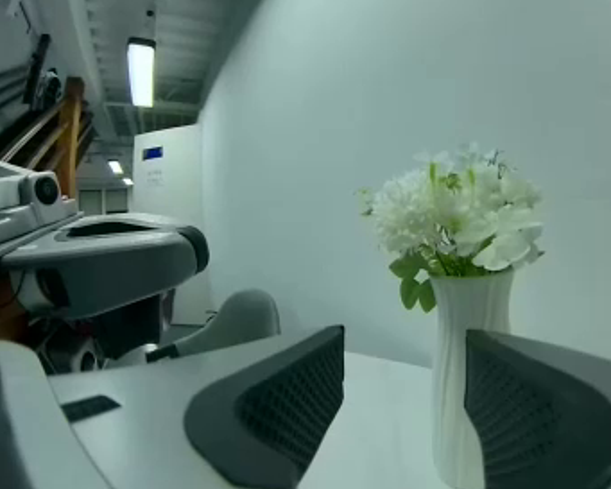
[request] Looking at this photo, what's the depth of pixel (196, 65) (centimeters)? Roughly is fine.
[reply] 277 centimeters
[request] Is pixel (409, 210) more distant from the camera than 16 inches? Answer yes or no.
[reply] No
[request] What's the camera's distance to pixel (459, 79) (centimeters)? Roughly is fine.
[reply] 31 centimeters
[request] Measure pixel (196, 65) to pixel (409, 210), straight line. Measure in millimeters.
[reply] 3498 millimeters
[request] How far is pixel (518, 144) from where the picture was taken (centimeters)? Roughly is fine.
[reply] 25 centimeters
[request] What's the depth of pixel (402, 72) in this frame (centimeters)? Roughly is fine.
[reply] 41 centimeters
